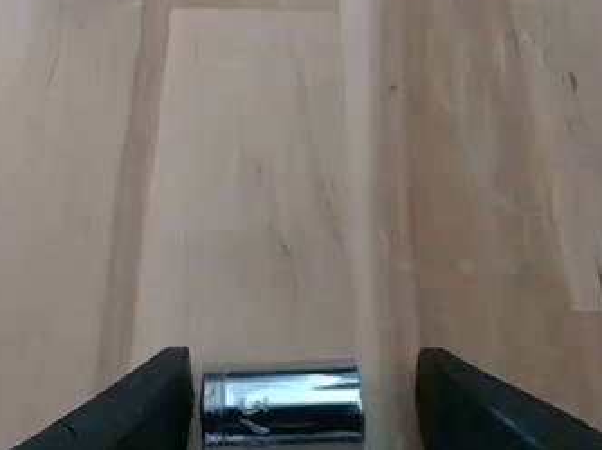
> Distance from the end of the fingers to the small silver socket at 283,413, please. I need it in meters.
approx. 0.016 meters
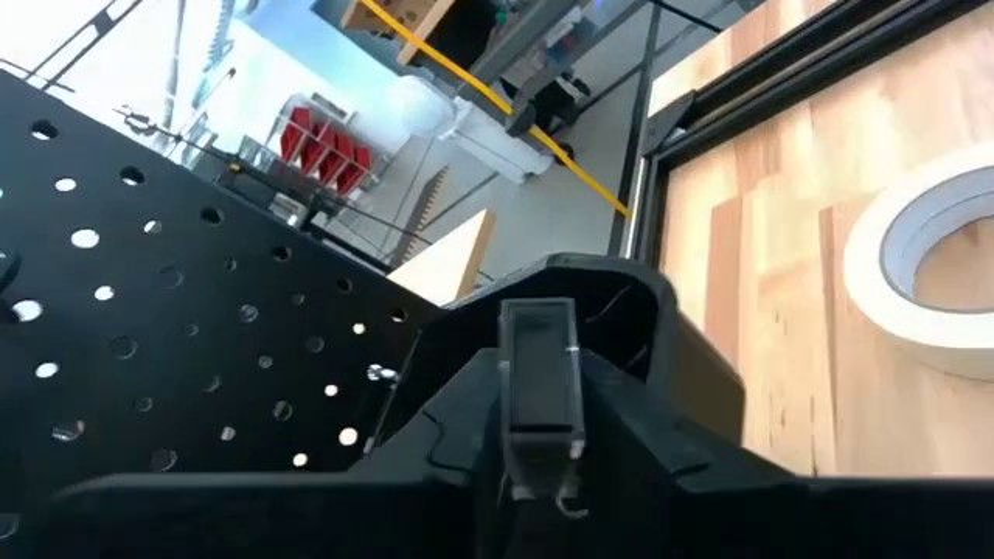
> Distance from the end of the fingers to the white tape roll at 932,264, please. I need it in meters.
approx. 0.286 meters
